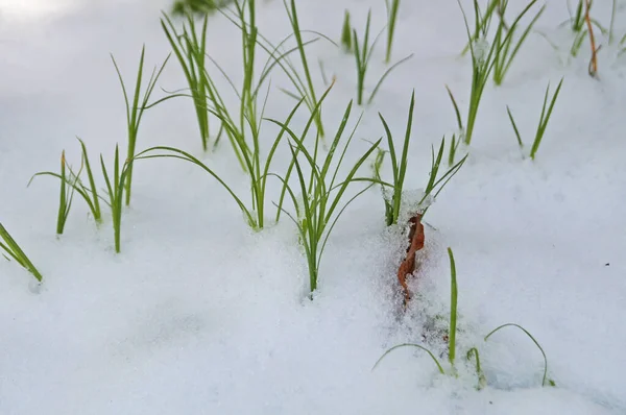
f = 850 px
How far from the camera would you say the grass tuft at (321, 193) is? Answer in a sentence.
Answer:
Its depth is about 15.0 in.
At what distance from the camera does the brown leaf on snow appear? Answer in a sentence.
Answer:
That's 14.9 in.
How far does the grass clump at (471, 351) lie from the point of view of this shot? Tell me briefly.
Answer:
About 14.2 in from the camera.
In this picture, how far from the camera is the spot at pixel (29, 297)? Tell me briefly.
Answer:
Close to 15.3 in.
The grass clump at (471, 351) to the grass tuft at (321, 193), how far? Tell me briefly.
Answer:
roughly 3.7 in
